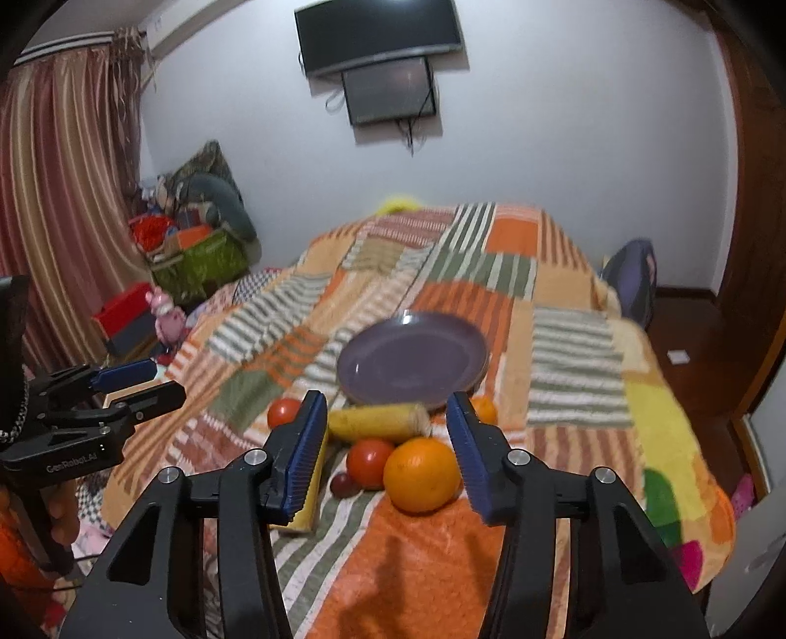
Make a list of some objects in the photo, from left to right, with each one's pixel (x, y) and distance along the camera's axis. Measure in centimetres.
1. pink pig toy: [171, 330], 89.8 cm
2. green bag: [193, 275], 132.9 cm
3. red tomato: [283, 410], 30.2 cm
4. red tomato: [366, 459], 23.7 cm
5. orange fruit: [422, 475], 20.3 cm
6. gray plate: [424, 358], 38.6 cm
7. orange fruit: [485, 409], 27.6 cm
8. dark backpack: [631, 271], 104.1 cm

